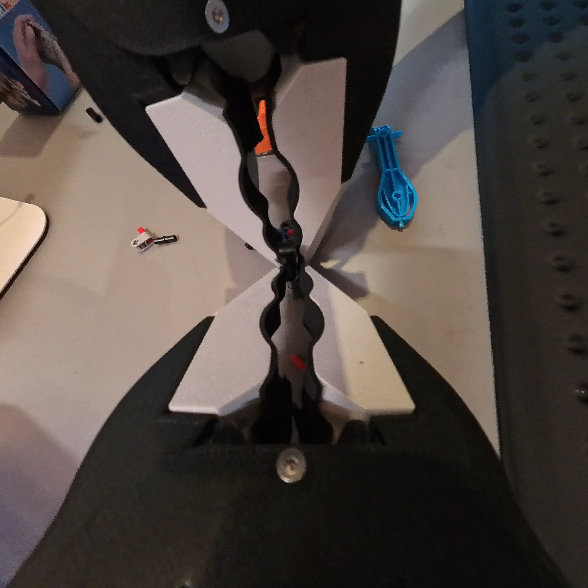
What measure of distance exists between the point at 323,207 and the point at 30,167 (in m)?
0.314

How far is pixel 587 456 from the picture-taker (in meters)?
0.104

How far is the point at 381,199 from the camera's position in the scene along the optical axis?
6.77 inches

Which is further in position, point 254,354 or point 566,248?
point 566,248

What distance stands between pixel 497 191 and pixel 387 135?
84 mm

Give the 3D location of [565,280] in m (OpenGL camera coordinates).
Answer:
(0.142, 0.007, -0.129)

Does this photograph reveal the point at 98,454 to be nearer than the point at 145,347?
Yes

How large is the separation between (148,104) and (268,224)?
65 millimetres

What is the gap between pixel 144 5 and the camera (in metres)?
0.059

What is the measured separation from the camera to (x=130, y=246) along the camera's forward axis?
0.639ft

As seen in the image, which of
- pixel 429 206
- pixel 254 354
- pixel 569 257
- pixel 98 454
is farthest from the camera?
pixel 429 206

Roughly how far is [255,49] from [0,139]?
1.188 ft

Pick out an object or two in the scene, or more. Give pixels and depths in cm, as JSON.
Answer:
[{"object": "small toy-brick assembly", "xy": [288, 251], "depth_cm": 13.0}, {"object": "dark perforated mat", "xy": [525, 222], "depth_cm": 14.4}, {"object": "printed box", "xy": [28, 63], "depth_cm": 23.4}, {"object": "red pin", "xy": [297, 362], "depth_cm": 14.5}, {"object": "pale board", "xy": [16, 238], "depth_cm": 20.7}, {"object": "pale table", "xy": [95, 318], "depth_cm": 17.6}]

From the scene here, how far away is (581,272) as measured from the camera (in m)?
0.129

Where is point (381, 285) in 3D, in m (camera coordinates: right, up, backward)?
(0.057, 0.005, -0.160)

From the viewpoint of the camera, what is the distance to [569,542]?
97 millimetres

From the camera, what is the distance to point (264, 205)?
0.394 ft

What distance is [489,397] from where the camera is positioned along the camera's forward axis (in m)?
0.131
